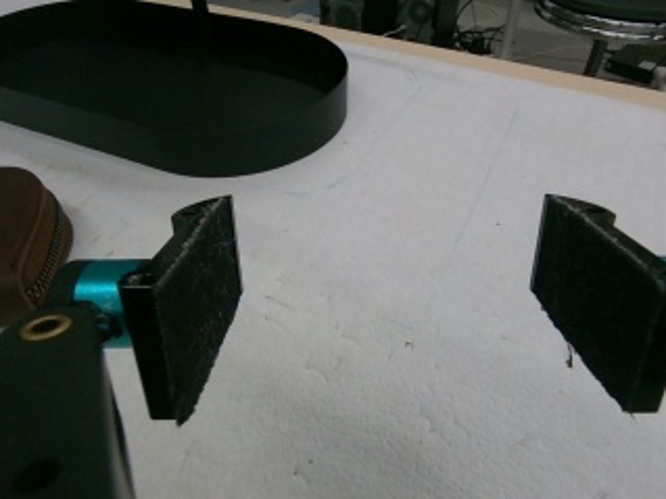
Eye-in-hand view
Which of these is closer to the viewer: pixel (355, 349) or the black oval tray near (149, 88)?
pixel (355, 349)
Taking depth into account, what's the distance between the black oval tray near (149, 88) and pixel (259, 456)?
29.0 centimetres
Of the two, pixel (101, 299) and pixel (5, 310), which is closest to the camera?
pixel (101, 299)
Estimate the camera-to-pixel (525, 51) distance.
187.9 centimetres
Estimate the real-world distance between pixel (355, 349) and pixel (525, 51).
207.4 centimetres
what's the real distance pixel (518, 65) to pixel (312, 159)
22.0 centimetres
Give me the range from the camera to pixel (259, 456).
15.3 centimetres
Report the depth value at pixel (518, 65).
37.2 centimetres
